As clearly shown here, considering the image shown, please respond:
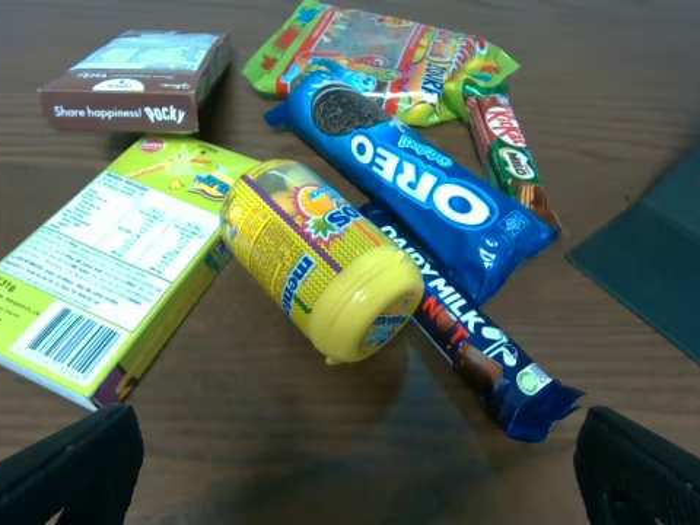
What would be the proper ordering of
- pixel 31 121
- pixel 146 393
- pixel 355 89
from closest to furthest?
pixel 146 393 → pixel 355 89 → pixel 31 121

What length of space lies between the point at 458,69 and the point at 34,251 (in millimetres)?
281

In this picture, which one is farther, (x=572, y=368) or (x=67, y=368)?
(x=572, y=368)

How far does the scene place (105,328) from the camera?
19.6 centimetres

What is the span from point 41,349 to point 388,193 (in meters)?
0.17

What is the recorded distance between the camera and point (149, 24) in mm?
398

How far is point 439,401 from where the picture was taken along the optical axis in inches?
8.37

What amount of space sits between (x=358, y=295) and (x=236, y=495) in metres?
0.09

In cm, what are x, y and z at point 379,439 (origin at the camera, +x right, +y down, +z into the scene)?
(1.3, 7.6, 20.2)

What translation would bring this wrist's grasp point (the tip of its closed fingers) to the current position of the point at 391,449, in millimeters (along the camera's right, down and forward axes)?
(17, 45, 104)

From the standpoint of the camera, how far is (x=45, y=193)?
0.904ft

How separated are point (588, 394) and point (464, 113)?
19.8 cm

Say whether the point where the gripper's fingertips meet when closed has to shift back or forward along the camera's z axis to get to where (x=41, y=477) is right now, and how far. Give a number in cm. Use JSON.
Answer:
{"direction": "back", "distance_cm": 2.7}

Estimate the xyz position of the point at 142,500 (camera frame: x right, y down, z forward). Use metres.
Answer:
(-0.081, 0.093, 0.183)

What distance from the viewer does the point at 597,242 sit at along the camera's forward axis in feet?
0.91

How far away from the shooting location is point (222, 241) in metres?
0.24

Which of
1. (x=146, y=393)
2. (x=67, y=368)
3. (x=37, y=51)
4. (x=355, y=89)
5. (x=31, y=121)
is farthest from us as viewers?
(x=37, y=51)

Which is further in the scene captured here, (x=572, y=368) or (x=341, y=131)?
(x=341, y=131)

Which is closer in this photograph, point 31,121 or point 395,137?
point 395,137

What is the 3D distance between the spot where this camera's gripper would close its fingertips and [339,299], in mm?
89

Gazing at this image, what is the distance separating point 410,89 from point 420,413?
208mm

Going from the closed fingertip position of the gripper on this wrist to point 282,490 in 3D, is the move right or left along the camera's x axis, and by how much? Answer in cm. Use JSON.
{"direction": "left", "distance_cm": 2.7}

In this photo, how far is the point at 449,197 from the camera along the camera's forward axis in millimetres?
241

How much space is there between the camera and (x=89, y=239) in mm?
223

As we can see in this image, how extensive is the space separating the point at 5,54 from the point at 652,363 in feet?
1.57

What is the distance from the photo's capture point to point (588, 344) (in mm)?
234

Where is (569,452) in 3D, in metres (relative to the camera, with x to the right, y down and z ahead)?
(0.095, 0.082, 0.202)
